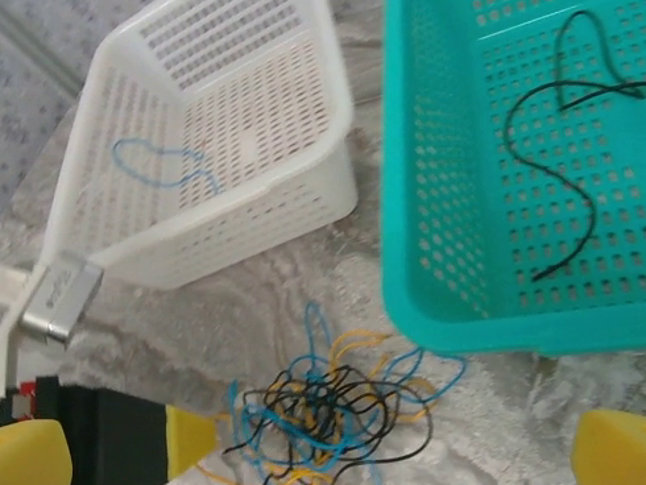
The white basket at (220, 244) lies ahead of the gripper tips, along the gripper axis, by 28 cm.
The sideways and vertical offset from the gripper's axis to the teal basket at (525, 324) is 8 cm to the right and 4 cm down.
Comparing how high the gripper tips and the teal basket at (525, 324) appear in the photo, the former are lower.
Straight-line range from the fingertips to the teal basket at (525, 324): 13 cm.
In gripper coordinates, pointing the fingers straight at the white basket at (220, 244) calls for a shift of 7 cm to the left and 9 cm down.
